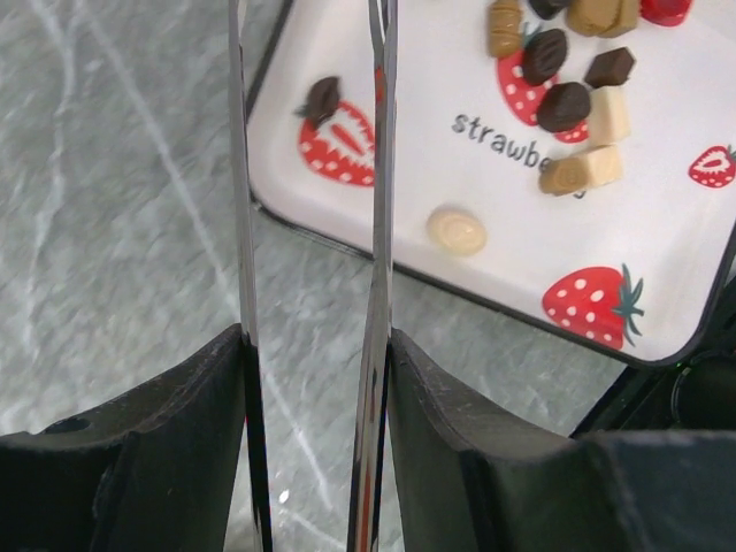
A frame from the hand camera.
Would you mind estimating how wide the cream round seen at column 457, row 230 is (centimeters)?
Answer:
Looks like 3.8 centimeters.
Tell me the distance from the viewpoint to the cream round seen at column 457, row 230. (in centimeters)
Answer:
I'd estimate 30.7 centimeters.
